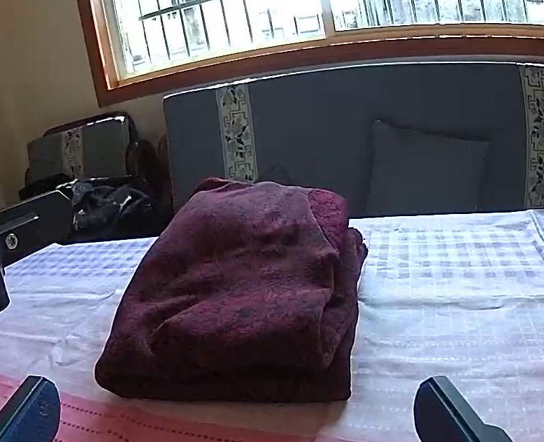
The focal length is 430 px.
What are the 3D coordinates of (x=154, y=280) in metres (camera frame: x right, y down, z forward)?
(-0.115, 0.058, 0.411)

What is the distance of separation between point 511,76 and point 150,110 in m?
1.412

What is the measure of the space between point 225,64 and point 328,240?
4.585ft

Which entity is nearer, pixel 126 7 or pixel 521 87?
pixel 521 87

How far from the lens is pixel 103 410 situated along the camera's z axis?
0.324 meters

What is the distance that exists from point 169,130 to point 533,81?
1.341 metres

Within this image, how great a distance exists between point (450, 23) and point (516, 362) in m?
1.633

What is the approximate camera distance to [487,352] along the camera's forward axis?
33.9cm

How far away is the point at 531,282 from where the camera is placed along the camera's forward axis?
0.431 metres

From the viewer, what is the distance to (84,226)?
3.719 ft

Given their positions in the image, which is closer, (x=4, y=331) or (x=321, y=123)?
(x=4, y=331)

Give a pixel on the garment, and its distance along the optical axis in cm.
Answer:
(240, 292), 36.1 cm

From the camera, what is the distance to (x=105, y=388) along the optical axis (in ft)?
1.104

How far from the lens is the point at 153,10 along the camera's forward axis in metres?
1.807

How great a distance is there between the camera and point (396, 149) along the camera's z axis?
1.307m

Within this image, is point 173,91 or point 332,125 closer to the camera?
point 332,125

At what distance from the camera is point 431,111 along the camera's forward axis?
1.334m

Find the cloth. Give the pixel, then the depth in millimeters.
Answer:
(484, 341), 353 millimeters

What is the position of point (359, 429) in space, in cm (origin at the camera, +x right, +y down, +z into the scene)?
(6.5, 14.7, 27.9)
